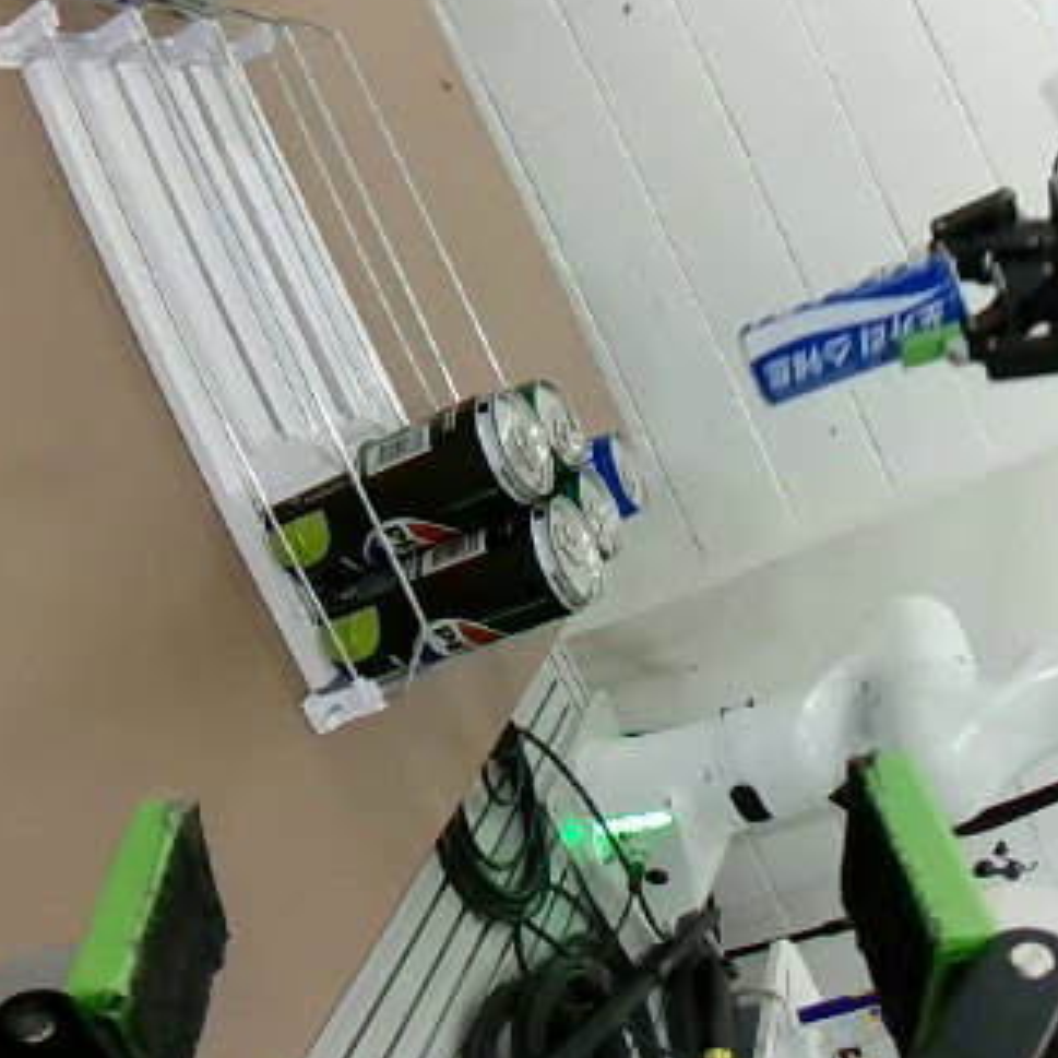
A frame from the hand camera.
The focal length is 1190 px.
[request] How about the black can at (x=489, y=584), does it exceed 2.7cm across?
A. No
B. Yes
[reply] B. Yes
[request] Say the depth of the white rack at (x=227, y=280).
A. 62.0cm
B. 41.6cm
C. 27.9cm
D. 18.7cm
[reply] A. 62.0cm
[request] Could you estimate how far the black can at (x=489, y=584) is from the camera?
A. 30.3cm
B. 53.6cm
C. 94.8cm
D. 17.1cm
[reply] B. 53.6cm
